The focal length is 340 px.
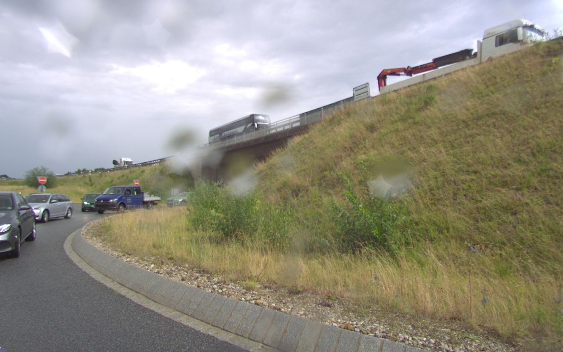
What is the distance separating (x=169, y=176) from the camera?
161ft

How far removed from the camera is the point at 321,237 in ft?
24.8

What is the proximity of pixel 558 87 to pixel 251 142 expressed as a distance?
90.4 ft

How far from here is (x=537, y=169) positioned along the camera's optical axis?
7295 millimetres

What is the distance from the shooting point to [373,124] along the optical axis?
49.7 ft

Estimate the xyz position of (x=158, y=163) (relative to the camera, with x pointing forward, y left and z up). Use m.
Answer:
(61.62, 22.57, 2.15)

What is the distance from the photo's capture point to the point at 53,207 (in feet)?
55.2

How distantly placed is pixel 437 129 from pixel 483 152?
2.82 m

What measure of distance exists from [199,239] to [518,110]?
959 cm

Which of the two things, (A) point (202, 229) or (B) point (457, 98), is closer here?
(A) point (202, 229)

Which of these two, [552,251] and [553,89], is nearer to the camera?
[552,251]

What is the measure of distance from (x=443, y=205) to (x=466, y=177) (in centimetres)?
106

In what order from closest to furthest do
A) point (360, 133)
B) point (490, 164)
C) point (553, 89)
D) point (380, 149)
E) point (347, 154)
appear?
point (490, 164), point (553, 89), point (380, 149), point (347, 154), point (360, 133)

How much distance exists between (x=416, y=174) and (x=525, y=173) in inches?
105

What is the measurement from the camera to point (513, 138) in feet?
28.8

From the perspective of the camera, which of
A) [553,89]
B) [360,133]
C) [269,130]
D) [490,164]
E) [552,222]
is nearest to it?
[552,222]

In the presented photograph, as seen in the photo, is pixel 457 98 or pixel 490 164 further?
pixel 457 98

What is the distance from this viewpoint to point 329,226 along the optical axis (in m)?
9.24

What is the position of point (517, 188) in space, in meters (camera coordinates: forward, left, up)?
(7.12, -4.76, -0.24)

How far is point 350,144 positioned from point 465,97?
4273 millimetres

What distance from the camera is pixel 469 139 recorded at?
9.87 metres

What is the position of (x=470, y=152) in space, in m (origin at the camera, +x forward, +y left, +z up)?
(9.20, -4.95, 0.59)

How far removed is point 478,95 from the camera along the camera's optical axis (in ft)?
38.8
